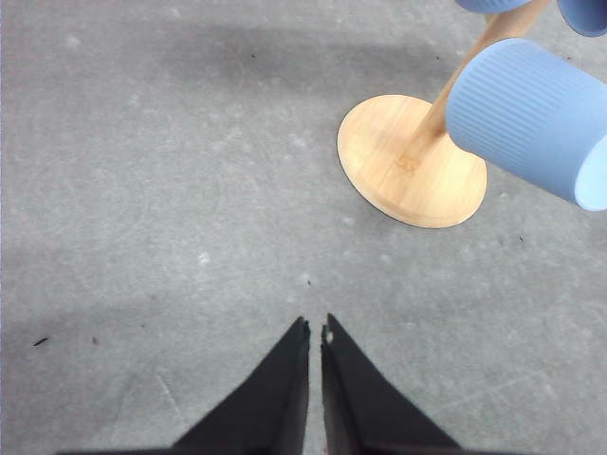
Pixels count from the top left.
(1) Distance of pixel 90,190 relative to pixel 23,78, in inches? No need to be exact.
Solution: About 5in
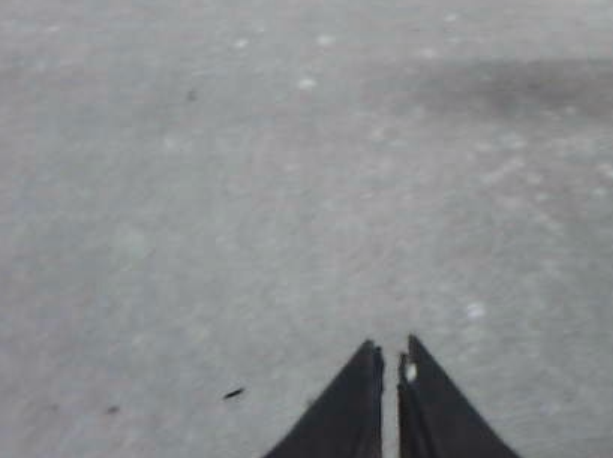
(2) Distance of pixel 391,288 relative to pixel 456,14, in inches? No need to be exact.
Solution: About 13in
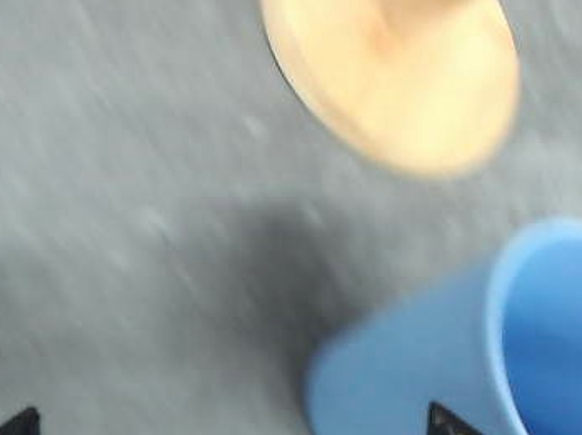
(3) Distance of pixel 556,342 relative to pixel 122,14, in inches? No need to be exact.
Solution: About 8in
